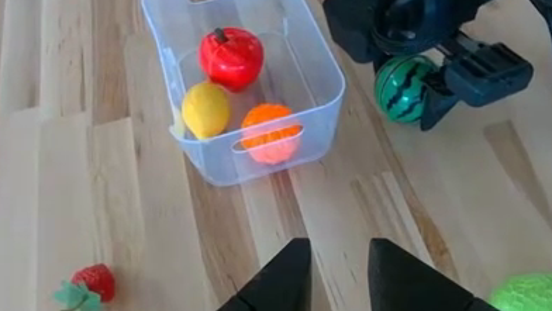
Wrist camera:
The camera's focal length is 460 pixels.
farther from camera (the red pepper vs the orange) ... The red pepper.
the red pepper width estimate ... 6.2 centimeters.
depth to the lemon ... 38.7 centimeters.
